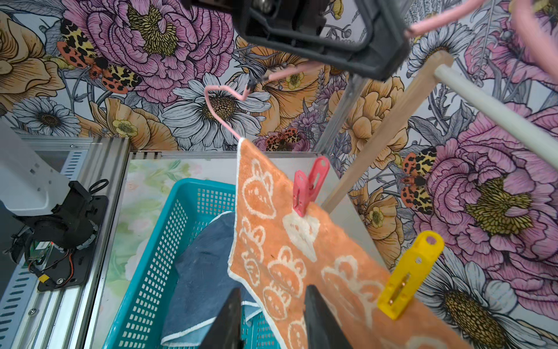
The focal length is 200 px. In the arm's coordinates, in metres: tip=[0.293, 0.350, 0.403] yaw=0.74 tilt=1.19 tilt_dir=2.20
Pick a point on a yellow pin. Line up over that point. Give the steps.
Yellow pin: pixel (407, 275)
Spot straight below the gripper: (224, 344)
Gap right in the image ~ 0.070 m
Gap up in the image ~ 0.010 m
Image right, in the arm's axes = (cos(yaw), sin(yaw)) = (cos(0.74), sin(0.74)) = (0.738, 0.674)
Image up, in the arm's axes = (-sin(yaw), cos(yaw)) = (-0.674, 0.738)
Move = gap right * image right + gap up * image up = 0.070 * (0.738, 0.674) + 0.010 * (-0.674, 0.738) = (0.045, 0.055) m
New position = tip + move = (0.293, 0.350) + (0.045, 0.055) = (0.338, 0.405) m
Length of the move = sqrt(0.045**2 + 0.055**2) = 0.071 m
Already lined up (within 0.02 m)? 0.071 >= 0.02, so no
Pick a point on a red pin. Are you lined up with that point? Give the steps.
Red pin: pixel (308, 186)
Spot straight below the gripper: (224, 344)
Gap right in the image ~ 0.028 m
Gap up in the image ~ 0.073 m
Image right, in the arm's axes = (cos(yaw), sin(yaw)) = (cos(0.74), sin(0.74)) = (0.738, 0.674)
Image up, in the arm's axes = (-sin(yaw), cos(yaw)) = (-0.674, 0.738)
Move = gap right * image right + gap up * image up = 0.028 * (0.738, 0.674) + 0.073 * (-0.674, 0.738) = (-0.029, 0.073) m
New position = tip + move = (0.293, 0.350) + (-0.029, 0.073) = (0.264, 0.423) m
Length of the move = sqrt((-0.029)**2 + 0.073**2) = 0.079 m
Lined up (within 0.02 m)? 0.079 >= 0.02, so no
